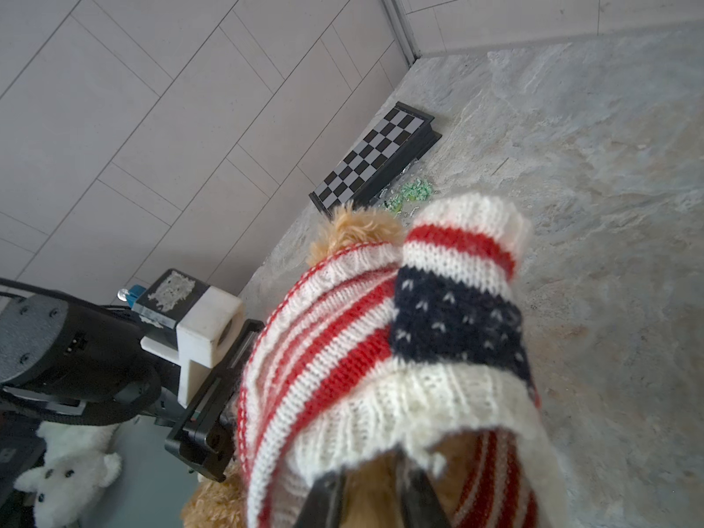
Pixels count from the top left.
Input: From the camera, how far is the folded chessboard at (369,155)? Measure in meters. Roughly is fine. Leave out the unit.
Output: 0.57
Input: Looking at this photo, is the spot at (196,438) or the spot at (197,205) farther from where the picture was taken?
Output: spot at (197,205)
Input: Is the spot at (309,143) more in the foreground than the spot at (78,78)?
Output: no
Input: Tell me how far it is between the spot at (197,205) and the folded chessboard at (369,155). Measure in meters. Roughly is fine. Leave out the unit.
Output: 0.38
